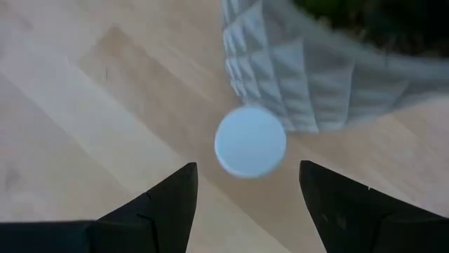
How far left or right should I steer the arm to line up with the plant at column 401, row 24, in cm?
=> 4.4 to the right
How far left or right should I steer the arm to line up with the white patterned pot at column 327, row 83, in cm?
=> 3.0 to the right
